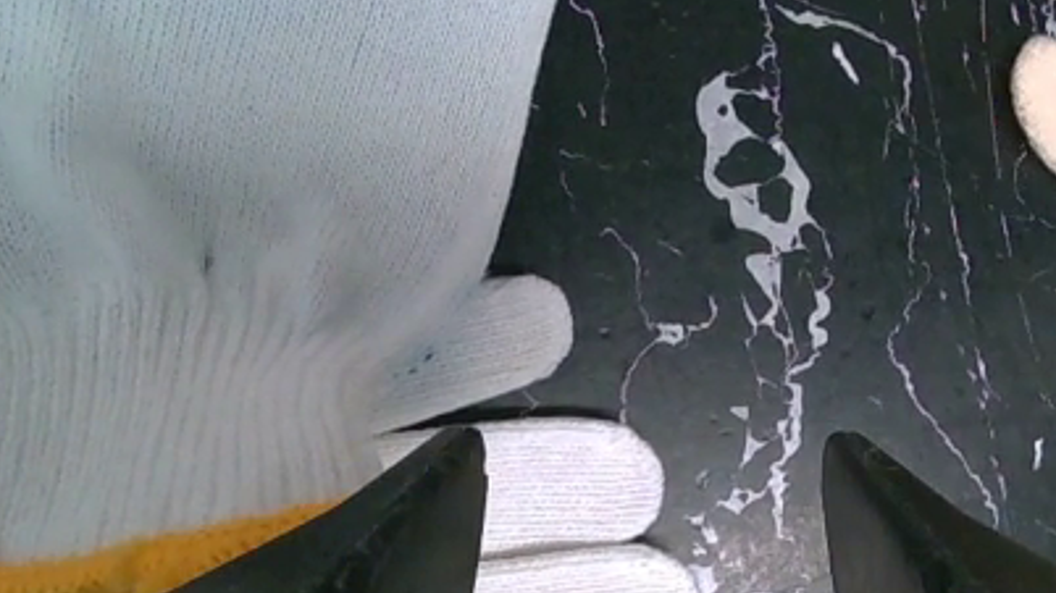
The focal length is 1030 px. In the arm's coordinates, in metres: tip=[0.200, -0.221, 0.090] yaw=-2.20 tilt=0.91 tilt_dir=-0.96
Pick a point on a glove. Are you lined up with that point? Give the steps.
Glove: pixel (185, 184)
Spot straight below the gripper: (518, 403)
Gap right in the image ≈ -0.065 m
Gap up in the image ≈ 0.044 m
Image right, in the arm's axes = (cos(yaw), sin(yaw)) = (cos(-2.20), sin(-2.20)) = (-0.589, -0.808)
Image up, in the arm's axes = (-sin(yaw), cos(yaw)) = (0.808, -0.589)
Move = gap right · image right + gap up · image up = -0.065 · (-0.589, -0.808) + 0.044 · (0.808, -0.589) = (0.074, 0.027) m
Goal = tip + move = (0.200, -0.221) + (0.074, 0.027) = (0.274, -0.194) m
Distance to move = √(0.074² + 0.027²) = 0.079 m
Lined up (within 0.02 m)? 0.079 ≥ 0.02, so no
